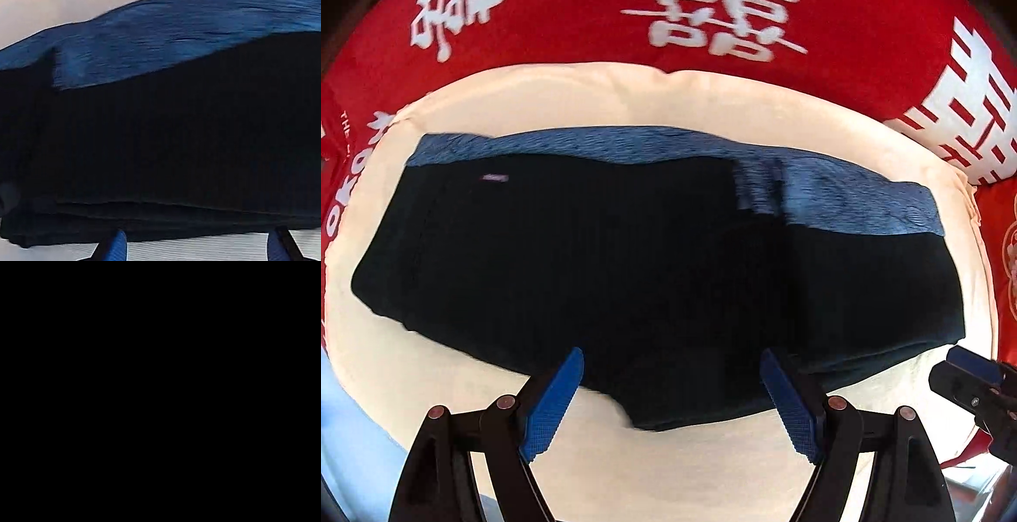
Please estimate how far pixel column 289, row 90 lies from pixel column 159, row 255. Use inches.
=> 5.4 inches.
What's the length of the vector from pixel column 231, row 91 to pixel column 299, row 93 (inches)?
=> 1.4 inches.
If you stretched a string from pixel column 120, row 18 straight to pixel column 67, row 46, how long would it be (inches)?
=> 2.0 inches.
